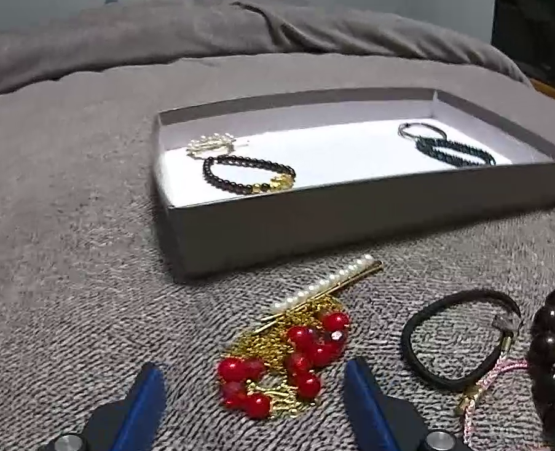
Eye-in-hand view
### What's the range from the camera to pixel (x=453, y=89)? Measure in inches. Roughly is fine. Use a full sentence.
Relative to the camera, pixel (x=453, y=89) sits at a depth of 23 in.

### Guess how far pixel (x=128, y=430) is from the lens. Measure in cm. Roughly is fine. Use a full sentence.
The estimated depth of pixel (x=128, y=430) from the camera is 7 cm.

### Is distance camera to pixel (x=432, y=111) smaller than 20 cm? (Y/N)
N

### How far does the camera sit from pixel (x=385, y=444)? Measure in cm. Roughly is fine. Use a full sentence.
The estimated depth of pixel (x=385, y=444) from the camera is 7 cm.

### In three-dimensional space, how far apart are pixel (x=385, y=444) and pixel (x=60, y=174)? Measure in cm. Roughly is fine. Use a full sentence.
Between pixel (x=385, y=444) and pixel (x=60, y=174), the distance is 30 cm.

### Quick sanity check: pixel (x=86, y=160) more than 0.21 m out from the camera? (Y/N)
Y

